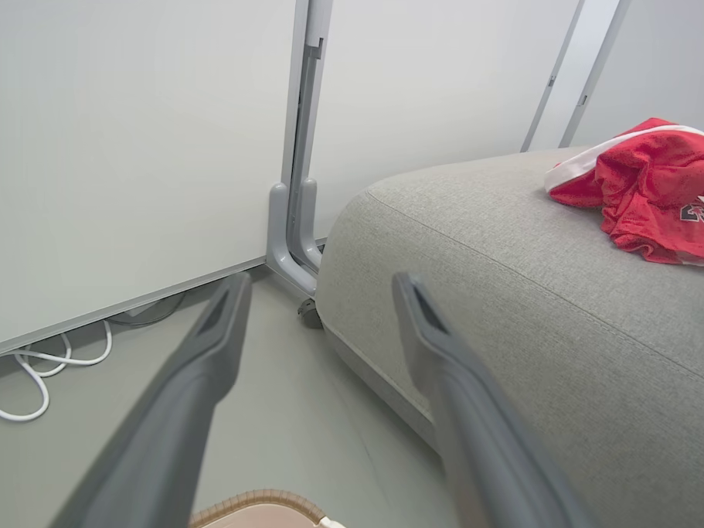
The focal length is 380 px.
<question>Guess how far the jersey at (650, 189) is from the lens. I need it in cm.</question>
<answer>Its depth is about 39.9 cm.</answer>
<question>How much distance separates the camera from pixel (89, 52), in cm?</question>
<answer>Roughly 42.3 cm.</answer>
<question>I'd like the distance from the camera to pixel (137, 373). I need it in cm.</question>
<answer>59.7 cm, roughly.</answer>
<question>How far is pixel (13, 188) from where the picture was taken, in cm?</question>
<answer>Somewhere near 43.2 cm.</answer>
<question>Please tell me the depth of pixel (90, 123) as seen from the camera. I need it in cm.</question>
<answer>It's about 46.0 cm away.</answer>
